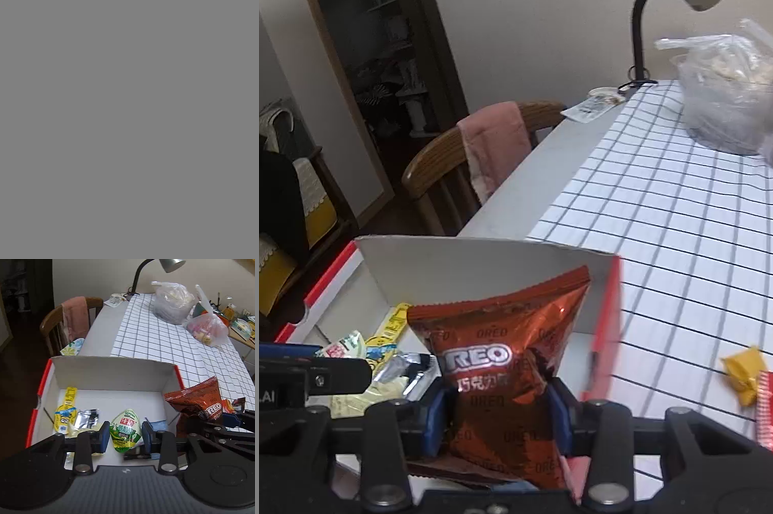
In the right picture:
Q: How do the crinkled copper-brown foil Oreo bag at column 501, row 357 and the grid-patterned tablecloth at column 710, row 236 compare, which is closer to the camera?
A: The crinkled copper-brown foil Oreo bag.
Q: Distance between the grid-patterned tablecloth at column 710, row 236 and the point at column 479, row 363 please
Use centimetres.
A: Around 42.1 cm.
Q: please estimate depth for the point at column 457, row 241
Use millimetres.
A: Around 346 mm.
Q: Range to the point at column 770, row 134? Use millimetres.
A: Around 546 mm.
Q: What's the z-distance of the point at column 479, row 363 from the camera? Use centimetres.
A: Around 12.0 cm.
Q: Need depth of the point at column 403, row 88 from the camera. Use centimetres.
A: Around 304.3 cm.
